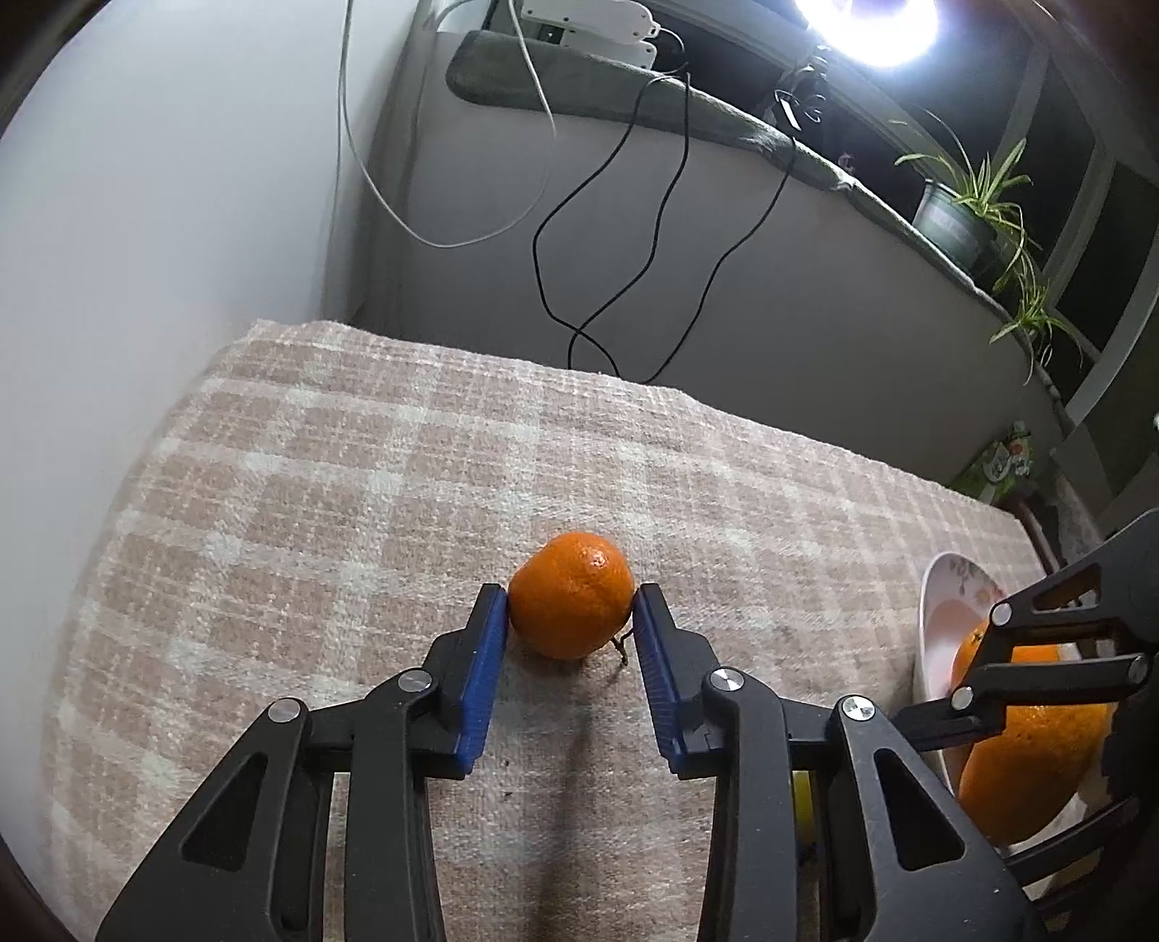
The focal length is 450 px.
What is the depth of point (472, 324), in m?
0.47
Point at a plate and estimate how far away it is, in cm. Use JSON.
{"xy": [935, 601], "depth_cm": 16.7}
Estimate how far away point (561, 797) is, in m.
0.10
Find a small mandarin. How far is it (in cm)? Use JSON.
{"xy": [571, 596], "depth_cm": 11.0}
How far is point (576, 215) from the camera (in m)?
0.38
